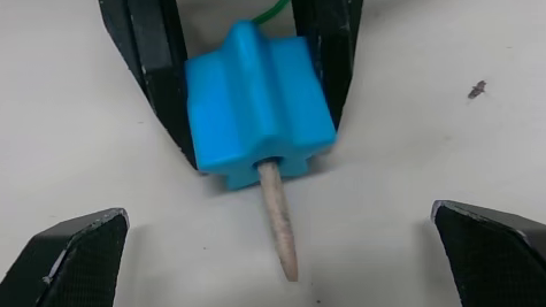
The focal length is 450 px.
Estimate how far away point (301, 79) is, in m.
0.103
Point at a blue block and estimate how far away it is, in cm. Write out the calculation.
Pixel: (256, 106)
Edge pixels: (239, 22), (268, 158)
Size in pixels = sqrt((268 - 239)^2 + (158 - 22)^2) = 139 px
Actual size ≈ 3.2 cm
Distance = focal length * actual size / size in pixels = 450 * 3.2 / 139 = 10.4 cm
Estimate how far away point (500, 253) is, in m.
0.077
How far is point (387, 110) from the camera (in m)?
0.119
